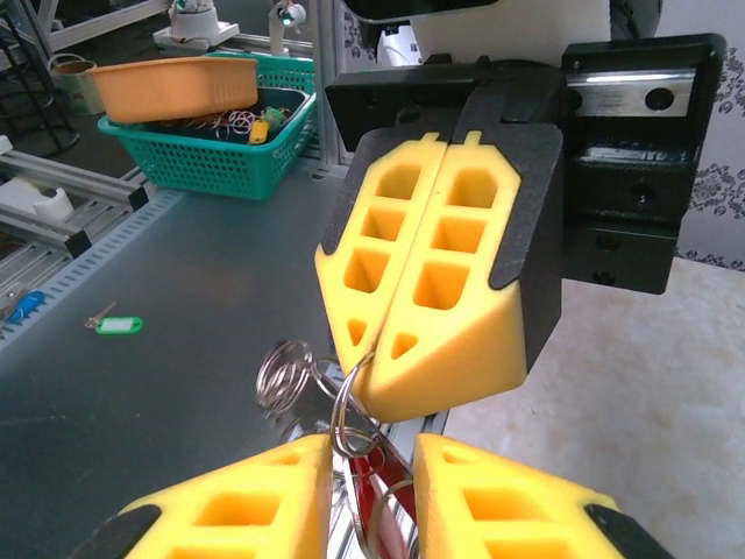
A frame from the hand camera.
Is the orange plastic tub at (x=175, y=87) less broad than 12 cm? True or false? true
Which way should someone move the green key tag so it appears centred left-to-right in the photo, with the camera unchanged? right
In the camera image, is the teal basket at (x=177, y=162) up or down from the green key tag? up
